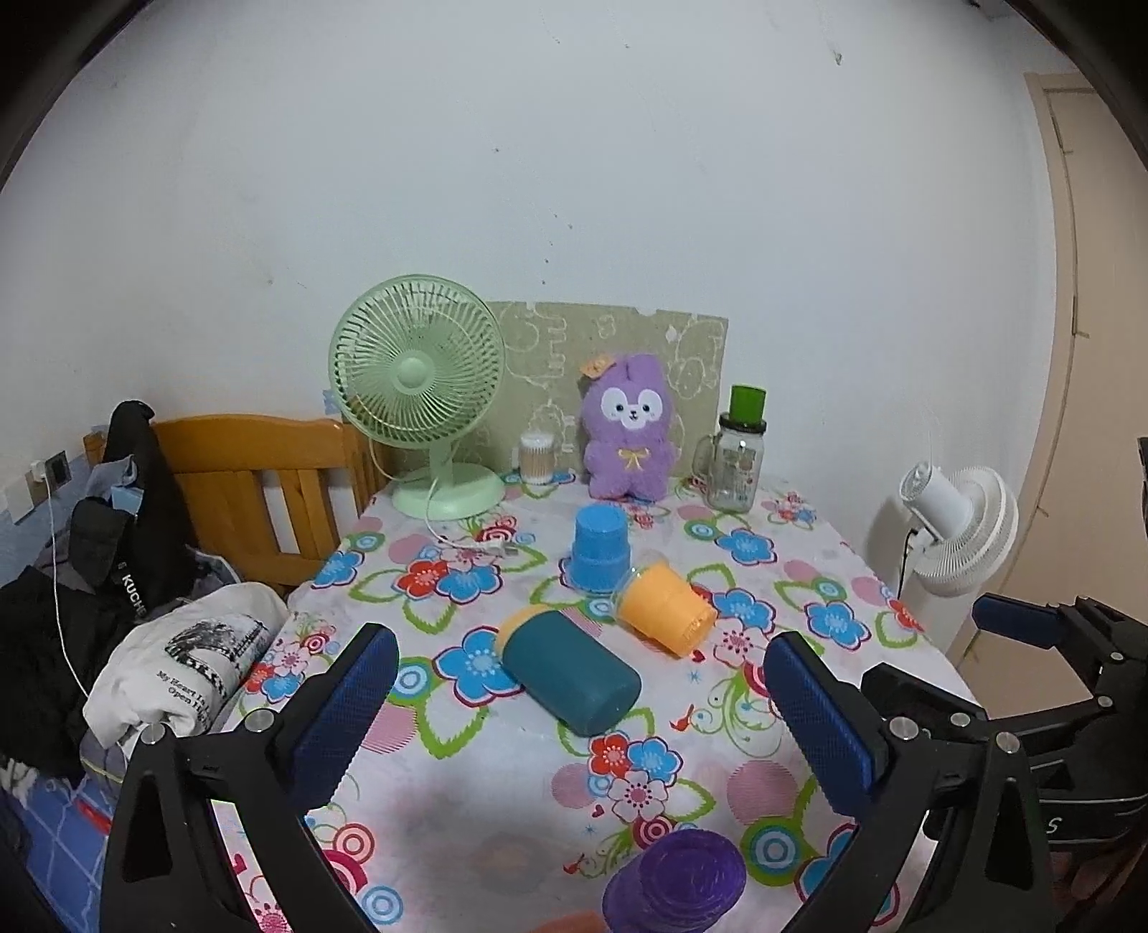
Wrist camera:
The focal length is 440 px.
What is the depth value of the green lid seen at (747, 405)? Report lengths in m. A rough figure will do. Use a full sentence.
Along the camera's viewing axis, the green lid seen at (747, 405) is 0.58 m out.
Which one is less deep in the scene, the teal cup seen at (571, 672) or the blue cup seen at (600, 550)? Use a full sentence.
Looking at the teal cup seen at (571, 672) and the blue cup seen at (600, 550), the camera sits closer to the teal cup.
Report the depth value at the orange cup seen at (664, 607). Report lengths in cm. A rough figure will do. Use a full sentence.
Seen from the camera, the orange cup seen at (664, 607) lies at a depth of 37 cm.
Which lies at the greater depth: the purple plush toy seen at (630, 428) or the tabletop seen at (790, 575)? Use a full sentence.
Ranking the purple plush toy seen at (630, 428) and the tabletop seen at (790, 575) by depth, the farther comes out as the purple plush toy.
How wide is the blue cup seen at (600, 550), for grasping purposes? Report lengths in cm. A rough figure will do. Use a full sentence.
The blue cup seen at (600, 550) measures 6 cm across.
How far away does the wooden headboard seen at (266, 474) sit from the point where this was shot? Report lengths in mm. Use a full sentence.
From the lens, the wooden headboard seen at (266, 474) is about 711 mm away.
